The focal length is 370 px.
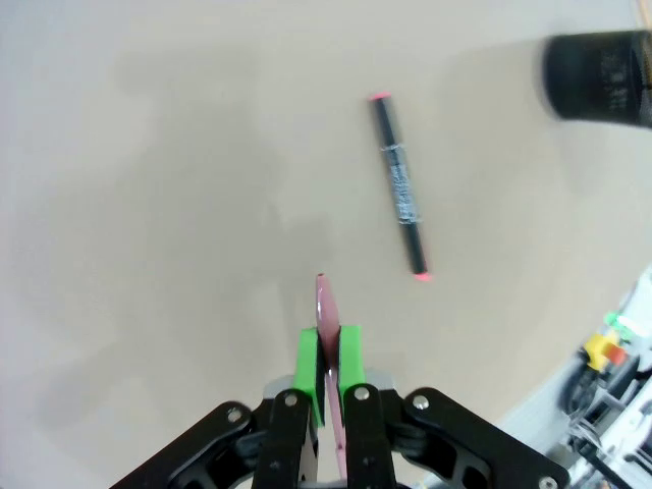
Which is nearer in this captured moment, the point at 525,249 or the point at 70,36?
the point at 70,36

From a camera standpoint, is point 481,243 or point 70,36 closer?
point 70,36

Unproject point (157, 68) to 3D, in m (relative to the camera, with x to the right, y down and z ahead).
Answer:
(-0.095, -0.103, 0.175)

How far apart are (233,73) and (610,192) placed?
40.2 cm

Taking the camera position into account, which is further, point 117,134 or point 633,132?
point 633,132

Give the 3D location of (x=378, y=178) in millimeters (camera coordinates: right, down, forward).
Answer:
(34, -49, 238)

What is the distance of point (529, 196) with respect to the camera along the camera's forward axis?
0.943 feet

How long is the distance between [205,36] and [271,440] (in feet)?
0.657

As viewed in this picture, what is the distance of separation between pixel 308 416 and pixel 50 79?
0.721 ft

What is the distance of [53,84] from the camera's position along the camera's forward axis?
6.13 inches

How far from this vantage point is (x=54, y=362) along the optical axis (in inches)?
8.08

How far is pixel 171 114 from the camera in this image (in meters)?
0.186

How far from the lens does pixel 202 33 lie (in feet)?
0.574

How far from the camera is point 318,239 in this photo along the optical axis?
240 millimetres

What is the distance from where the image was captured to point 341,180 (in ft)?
0.760

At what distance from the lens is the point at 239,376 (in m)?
0.255

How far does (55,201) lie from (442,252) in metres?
0.271

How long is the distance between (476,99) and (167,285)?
0.819ft

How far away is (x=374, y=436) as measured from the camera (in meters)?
0.087

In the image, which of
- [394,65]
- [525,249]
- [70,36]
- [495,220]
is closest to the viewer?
[70,36]

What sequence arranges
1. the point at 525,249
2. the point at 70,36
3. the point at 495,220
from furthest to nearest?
the point at 525,249
the point at 495,220
the point at 70,36

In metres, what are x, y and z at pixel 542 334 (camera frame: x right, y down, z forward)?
(0.242, 0.091, 0.361)

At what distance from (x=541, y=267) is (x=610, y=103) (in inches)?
6.88
